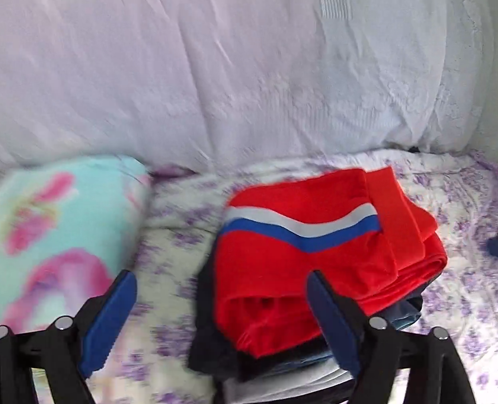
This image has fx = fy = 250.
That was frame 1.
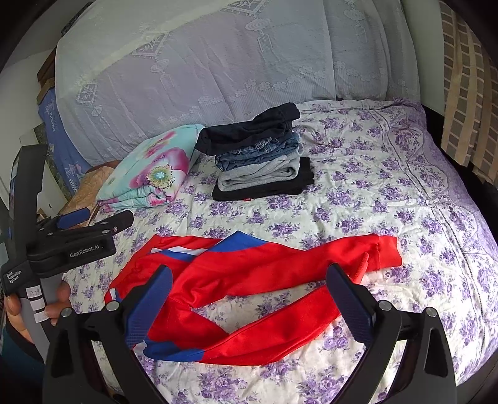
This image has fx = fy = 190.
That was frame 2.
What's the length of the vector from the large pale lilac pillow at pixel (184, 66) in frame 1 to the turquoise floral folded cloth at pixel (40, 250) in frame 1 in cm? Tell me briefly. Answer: Around 36.1 centimeters, point to point.
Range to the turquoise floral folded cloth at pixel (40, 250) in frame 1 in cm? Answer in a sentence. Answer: It's 25.0 centimeters away.
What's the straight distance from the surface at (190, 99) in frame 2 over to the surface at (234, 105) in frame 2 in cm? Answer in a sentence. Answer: The distance is about 20.2 centimeters.
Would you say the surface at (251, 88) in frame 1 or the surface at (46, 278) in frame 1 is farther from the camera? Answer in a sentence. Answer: I think the surface at (251, 88) in frame 1.
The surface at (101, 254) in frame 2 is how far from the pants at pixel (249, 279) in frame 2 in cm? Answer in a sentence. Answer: It's about 25.0 centimeters.
